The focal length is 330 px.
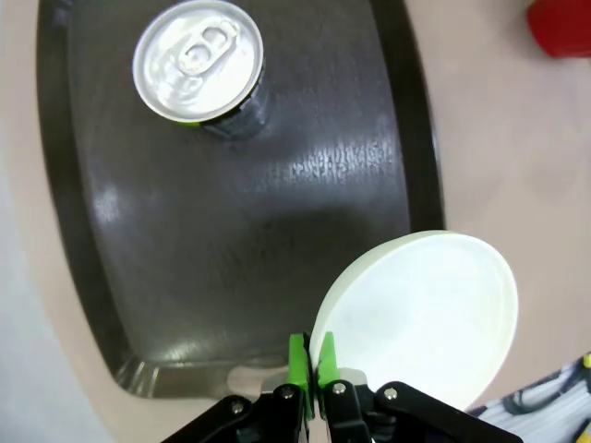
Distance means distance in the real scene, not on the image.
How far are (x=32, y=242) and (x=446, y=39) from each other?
39.2 centimetres

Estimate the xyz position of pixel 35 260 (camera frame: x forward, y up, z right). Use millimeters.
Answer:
(225, -27, -213)

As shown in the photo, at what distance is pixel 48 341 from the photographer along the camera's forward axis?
247 millimetres

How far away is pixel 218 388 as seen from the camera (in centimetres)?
25.3

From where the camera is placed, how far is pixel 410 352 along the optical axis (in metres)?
0.157

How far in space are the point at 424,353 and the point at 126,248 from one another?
0.201 meters

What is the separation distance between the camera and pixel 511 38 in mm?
243

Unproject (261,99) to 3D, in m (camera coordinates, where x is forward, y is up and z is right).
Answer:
(0.216, 0.088, -0.018)

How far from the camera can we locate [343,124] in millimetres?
228

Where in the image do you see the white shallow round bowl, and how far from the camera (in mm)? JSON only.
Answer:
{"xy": [416, 315], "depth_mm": 153}

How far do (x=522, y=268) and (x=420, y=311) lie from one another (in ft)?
0.760

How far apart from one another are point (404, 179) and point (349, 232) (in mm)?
59

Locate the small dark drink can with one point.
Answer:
(196,60)

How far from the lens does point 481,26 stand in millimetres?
237

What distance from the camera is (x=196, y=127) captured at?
0.694 feet

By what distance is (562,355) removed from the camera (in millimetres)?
338

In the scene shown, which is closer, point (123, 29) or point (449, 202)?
point (123, 29)

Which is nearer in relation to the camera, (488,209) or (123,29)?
(123,29)
